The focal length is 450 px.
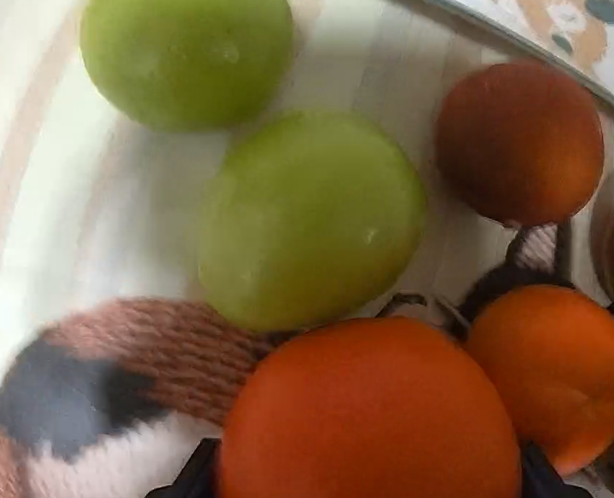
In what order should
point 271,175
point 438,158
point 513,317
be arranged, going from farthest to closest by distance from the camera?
1. point 438,158
2. point 513,317
3. point 271,175

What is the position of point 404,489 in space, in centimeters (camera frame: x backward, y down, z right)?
(-7.2, 4.4, 1.7)

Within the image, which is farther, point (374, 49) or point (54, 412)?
point (374, 49)

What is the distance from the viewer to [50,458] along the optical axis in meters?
0.124

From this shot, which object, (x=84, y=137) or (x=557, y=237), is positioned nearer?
(x=84, y=137)

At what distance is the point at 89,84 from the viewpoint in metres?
0.137

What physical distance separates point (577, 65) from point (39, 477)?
274mm

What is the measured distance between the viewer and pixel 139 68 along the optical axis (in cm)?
10.3

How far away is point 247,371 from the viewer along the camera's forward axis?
0.461ft

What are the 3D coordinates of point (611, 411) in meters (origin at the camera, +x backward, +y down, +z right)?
(-0.107, 0.048, 0.094)

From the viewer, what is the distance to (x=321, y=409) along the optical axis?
0.083m

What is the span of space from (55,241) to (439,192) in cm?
13.5

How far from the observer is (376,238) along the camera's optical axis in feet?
0.334

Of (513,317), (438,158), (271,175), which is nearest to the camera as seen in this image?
(271,175)

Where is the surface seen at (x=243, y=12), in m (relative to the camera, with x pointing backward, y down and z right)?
(-0.103, -0.062, -0.018)

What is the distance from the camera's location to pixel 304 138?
0.102m

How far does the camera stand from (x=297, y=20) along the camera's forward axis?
0.152 metres

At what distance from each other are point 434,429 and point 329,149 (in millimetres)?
66

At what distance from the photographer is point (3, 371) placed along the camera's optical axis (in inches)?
4.89

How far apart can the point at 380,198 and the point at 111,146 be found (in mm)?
93

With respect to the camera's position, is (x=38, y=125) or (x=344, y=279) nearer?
(x=344, y=279)

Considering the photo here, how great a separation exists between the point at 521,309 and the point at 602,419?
0.045 metres
